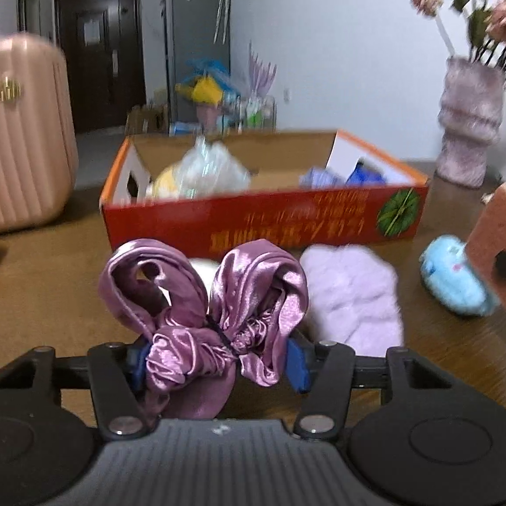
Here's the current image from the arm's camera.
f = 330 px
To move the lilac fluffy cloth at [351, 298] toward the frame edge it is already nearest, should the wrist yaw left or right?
left
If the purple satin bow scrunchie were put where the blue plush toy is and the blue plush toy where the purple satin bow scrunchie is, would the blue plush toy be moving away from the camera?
no
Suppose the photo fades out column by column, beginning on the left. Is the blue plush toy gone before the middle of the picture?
no
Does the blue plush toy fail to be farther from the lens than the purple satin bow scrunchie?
no
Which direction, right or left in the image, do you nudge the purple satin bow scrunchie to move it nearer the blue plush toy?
right
